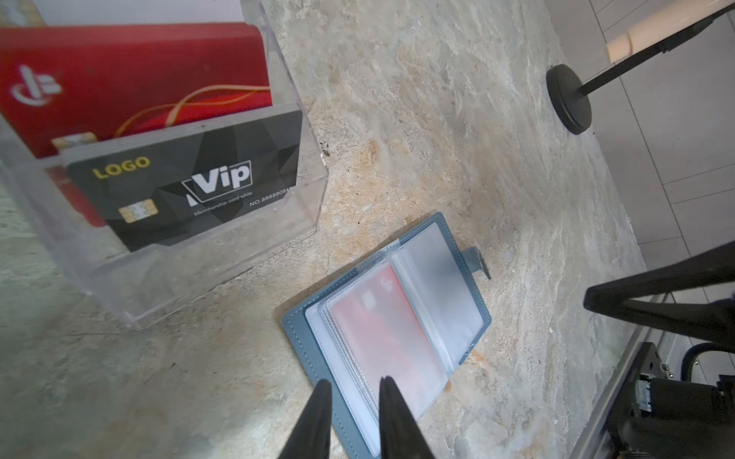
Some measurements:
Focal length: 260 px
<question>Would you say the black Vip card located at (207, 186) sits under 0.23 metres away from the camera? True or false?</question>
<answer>True.</answer>
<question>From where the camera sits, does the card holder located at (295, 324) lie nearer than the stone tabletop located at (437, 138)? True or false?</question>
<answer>True.</answer>
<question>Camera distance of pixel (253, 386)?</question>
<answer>Approximately 0.136 metres.</answer>
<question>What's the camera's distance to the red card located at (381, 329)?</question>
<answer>Approximately 0.164 metres.</answer>
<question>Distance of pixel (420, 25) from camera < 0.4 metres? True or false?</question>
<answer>True.</answer>
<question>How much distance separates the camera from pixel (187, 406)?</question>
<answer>Approximately 0.122 metres.</answer>
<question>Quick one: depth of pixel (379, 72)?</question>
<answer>Approximately 0.234 metres.</answer>
